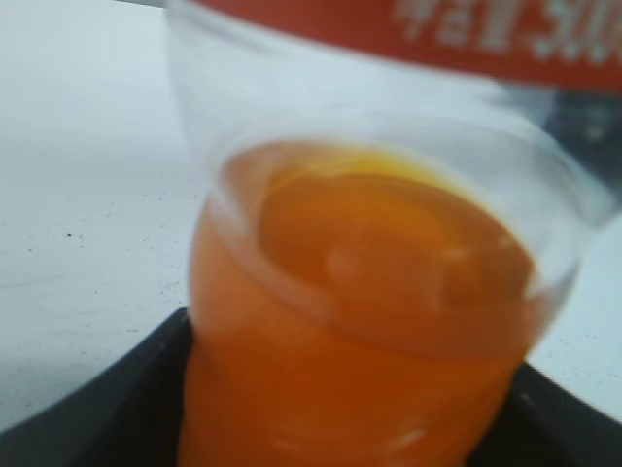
camera range to the surface at 92,231: 0.182 meters
sensor-to-surface at 124,197 distance: 0.202 meters
direct distance the surface at 578,413–the surface at 4,157: 0.230 meters
camera depth of the surface at 12,52: 0.307 meters
the surface at 4,157 distance from viewpoint: 0.211 meters
point-to-point distance the surface at 12,52–the surface at 4,117: 0.096 meters
the surface at 578,413 depth (from camera): 0.074 meters
camera-to-surface at 15,110 distance: 0.246 meters
